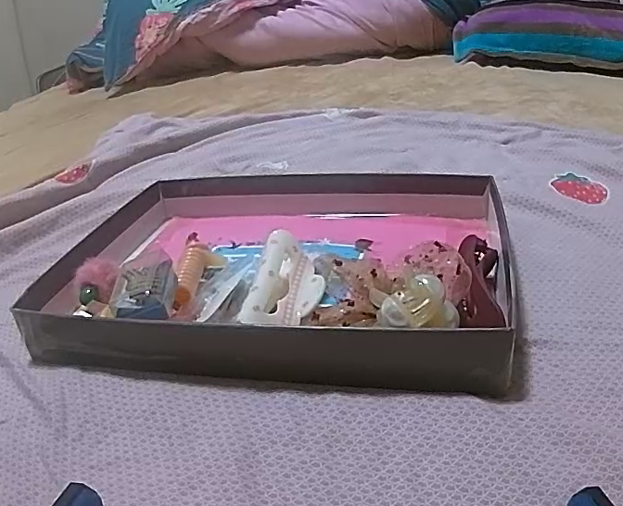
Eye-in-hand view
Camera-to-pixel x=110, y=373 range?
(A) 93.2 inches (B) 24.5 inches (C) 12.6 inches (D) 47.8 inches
C
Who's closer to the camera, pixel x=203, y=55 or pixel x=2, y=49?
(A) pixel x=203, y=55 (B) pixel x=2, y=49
A
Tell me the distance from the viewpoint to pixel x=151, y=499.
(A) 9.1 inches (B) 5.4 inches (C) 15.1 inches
A
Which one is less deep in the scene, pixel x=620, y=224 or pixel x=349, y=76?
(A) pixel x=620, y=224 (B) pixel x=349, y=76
A
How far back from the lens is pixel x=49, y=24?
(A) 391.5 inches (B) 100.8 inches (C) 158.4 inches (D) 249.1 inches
B
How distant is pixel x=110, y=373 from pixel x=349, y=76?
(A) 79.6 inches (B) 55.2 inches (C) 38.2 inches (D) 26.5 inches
C
